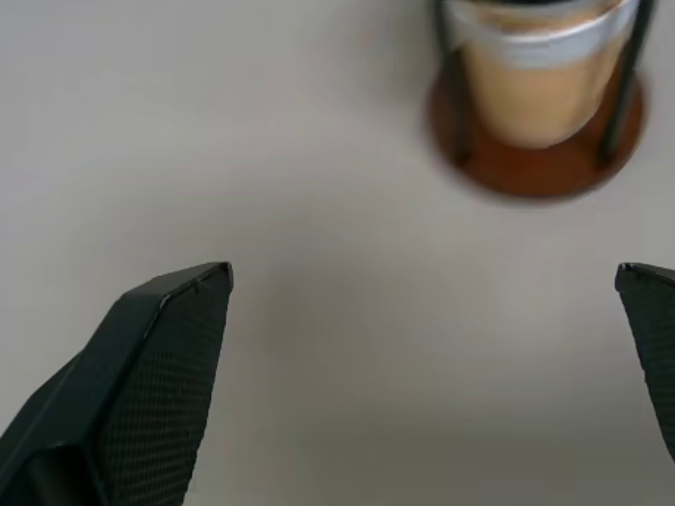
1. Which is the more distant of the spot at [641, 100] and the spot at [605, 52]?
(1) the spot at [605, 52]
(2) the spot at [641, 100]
2
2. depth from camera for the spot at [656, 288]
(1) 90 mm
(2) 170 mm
1
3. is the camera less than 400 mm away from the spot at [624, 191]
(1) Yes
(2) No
1
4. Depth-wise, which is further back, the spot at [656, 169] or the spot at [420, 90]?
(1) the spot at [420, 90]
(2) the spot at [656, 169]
1
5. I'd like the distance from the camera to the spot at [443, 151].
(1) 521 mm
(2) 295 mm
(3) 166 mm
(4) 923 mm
2
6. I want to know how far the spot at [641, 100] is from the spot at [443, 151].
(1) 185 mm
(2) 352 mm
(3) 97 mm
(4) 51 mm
3
